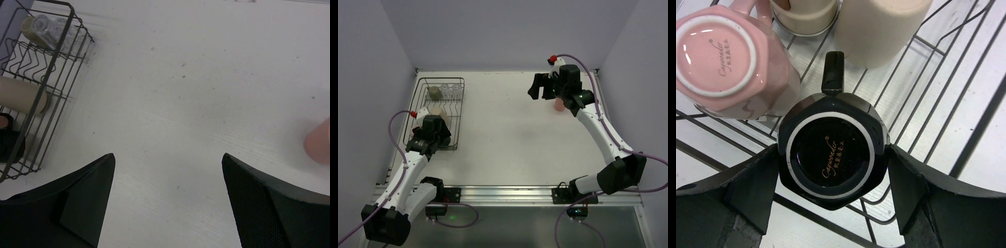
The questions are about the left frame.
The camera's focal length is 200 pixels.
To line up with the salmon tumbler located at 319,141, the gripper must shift right.
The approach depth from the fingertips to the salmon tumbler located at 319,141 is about 0.08 metres.
